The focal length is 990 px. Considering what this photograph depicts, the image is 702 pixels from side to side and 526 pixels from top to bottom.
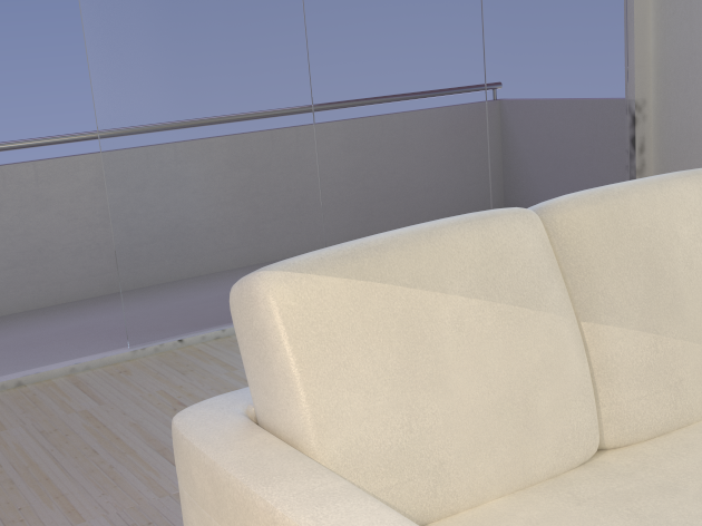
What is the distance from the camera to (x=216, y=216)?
4268 millimetres

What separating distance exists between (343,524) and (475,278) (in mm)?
635

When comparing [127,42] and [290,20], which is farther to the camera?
[290,20]

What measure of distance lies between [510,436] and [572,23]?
3.87 m

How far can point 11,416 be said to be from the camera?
3.54m

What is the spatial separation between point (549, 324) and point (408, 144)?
298 cm

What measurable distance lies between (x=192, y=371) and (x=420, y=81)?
5.98 feet

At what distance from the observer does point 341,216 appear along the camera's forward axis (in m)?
4.61

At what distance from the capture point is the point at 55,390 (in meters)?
3.79

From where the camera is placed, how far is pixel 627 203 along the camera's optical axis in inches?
80.0

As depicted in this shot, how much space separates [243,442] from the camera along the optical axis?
5.26 feet

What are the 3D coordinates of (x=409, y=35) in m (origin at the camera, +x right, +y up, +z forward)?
(0.27, 1.06, 4.67)

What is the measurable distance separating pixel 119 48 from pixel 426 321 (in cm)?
264

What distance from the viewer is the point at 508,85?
16.5 feet

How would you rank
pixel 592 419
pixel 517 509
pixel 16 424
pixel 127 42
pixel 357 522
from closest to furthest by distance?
1. pixel 357 522
2. pixel 517 509
3. pixel 592 419
4. pixel 16 424
5. pixel 127 42

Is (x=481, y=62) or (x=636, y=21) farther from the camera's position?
(x=636, y=21)

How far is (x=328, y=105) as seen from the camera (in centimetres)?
449

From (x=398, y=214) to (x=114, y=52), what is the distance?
1560mm

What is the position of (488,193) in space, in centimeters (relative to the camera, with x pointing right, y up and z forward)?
(70, 35, 506)

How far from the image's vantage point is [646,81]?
18.1 ft

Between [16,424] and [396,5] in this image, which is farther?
[396,5]

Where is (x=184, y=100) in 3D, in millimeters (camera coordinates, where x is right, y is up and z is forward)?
(-694, 674, 4122)

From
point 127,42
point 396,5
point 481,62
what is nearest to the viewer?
point 127,42
